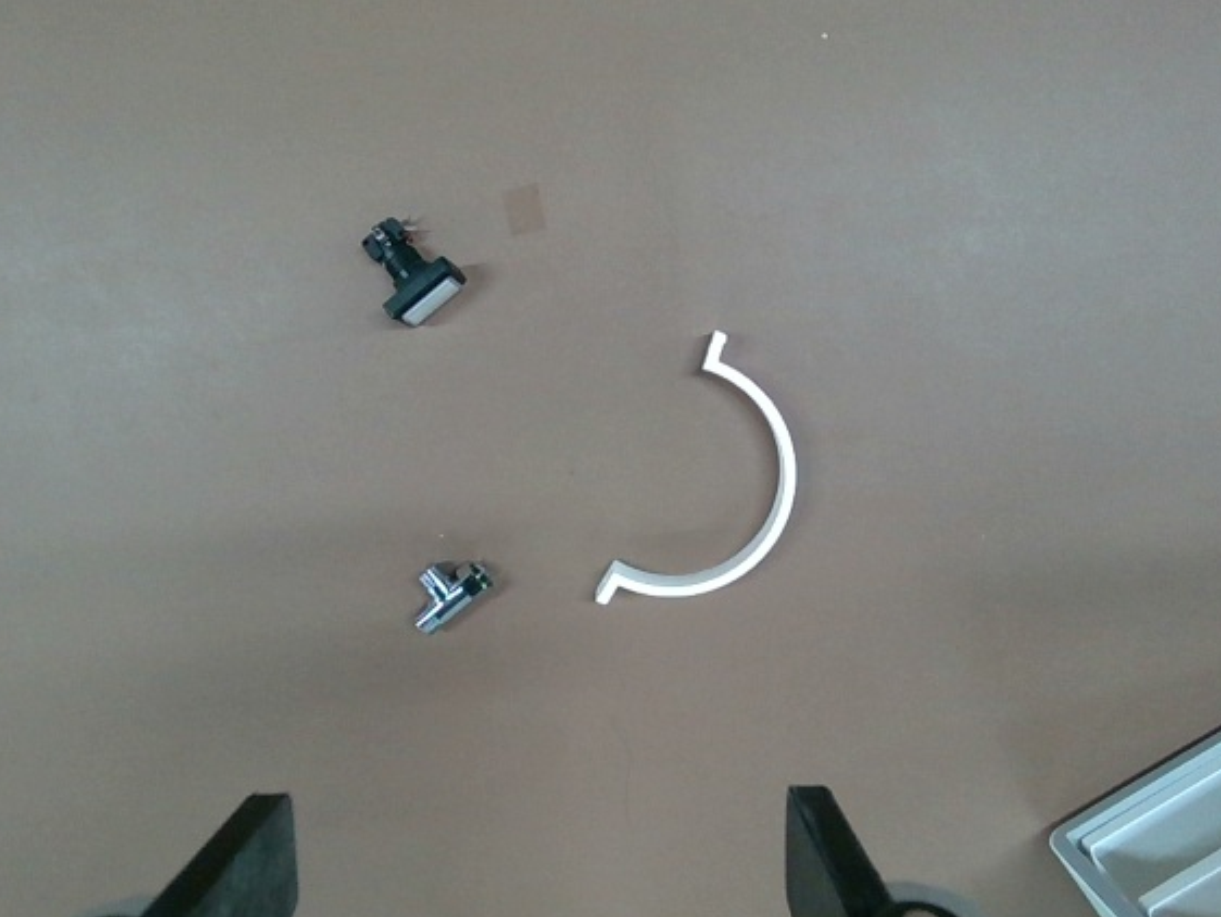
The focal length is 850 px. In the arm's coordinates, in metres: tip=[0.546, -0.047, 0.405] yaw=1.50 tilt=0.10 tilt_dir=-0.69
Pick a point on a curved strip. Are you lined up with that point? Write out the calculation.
Curved strip: at (657, 585)
Spot straight below the gripper: (616, 482)
Gap right in the picture ≈ 0.027 m
Gap up in the picture ≈ -0.066 m
Picture right, in the arm's axes = (cos(yaw), sin(yaw)) = (cos(1.50), sin(1.50)) = (0.071, 0.997)
Picture up, in the arm's axes = (-sin(yaw), cos(yaw)) = (-0.997, 0.071)
Move = gap right × picture right + gap up × picture up = 0.027 × (0.071, 0.997) + (-0.066) × (-0.997, 0.071) = (0.068, 0.022) m
Goal = tip + move = (0.546, -0.047) + (0.068, 0.022) = (0.614, -0.025) m
Length of the move = √(0.068² + 0.022²) = 0.071 m
Lined up (within 0.02 m)? 0.071 ≥ 0.02, so no
